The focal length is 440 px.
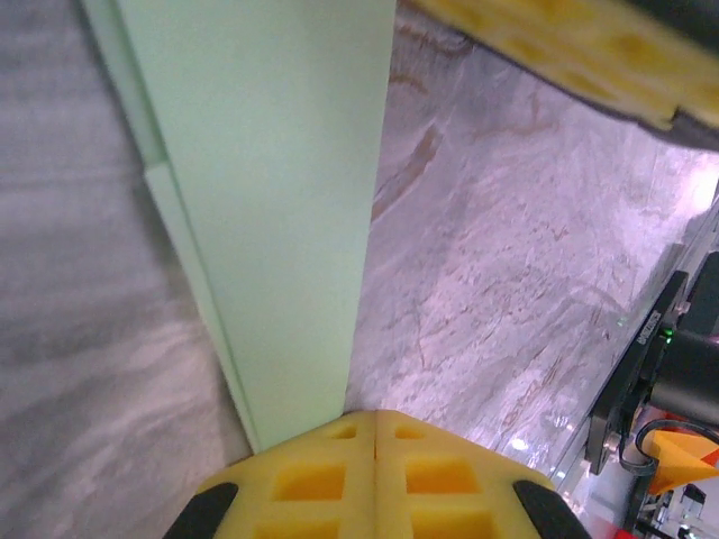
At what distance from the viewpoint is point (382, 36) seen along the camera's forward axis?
67 millimetres

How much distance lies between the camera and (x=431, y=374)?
4.38 inches

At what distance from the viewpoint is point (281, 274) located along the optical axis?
0.065 m

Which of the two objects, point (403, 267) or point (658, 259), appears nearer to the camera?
point (403, 267)

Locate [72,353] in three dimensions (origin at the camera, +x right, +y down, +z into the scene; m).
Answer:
(-0.033, 0.009, 0.049)

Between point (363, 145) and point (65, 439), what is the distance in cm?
5.7

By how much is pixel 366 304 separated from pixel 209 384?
1.29 inches

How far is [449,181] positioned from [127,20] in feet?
0.218

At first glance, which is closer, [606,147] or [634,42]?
[634,42]

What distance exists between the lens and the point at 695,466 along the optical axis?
60.8cm

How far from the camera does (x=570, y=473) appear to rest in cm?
28.1

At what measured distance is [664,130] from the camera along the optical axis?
2.65 inches

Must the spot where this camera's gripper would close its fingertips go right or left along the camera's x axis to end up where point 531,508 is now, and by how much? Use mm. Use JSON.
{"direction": "right", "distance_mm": 20}

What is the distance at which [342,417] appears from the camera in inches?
3.38

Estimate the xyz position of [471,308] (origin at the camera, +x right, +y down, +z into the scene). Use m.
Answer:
(0.028, 0.010, 0.117)

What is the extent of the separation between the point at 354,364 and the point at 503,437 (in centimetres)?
10.4

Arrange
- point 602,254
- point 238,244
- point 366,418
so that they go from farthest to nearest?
point 602,254, point 366,418, point 238,244

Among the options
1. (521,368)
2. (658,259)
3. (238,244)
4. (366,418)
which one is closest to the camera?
(238,244)

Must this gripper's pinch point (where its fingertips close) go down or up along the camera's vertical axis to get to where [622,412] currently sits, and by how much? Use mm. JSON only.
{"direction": "down", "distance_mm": 64}

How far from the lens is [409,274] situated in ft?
0.304

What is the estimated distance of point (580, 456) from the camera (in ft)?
0.952

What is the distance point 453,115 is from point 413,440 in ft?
0.207

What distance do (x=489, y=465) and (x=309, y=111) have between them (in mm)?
59

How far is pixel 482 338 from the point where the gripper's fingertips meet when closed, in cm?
5.0

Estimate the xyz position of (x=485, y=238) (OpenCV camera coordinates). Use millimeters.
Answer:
(31, -8, 113)

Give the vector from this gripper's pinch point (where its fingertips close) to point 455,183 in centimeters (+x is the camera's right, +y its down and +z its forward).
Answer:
(1.8, -5.4, 0.3)
